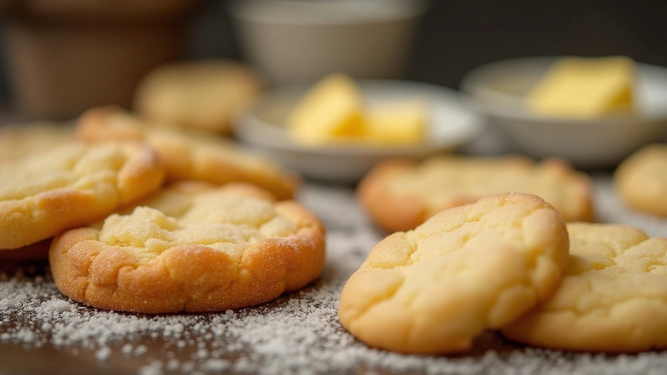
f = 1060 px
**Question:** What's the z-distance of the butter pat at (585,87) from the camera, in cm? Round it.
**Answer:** ~44 cm

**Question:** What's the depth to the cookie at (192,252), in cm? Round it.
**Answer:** ~31 cm

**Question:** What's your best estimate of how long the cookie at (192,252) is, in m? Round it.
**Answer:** ~0.08 m

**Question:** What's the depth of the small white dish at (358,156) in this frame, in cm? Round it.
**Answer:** ~41 cm

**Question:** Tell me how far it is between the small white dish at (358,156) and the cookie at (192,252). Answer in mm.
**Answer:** ~122 mm

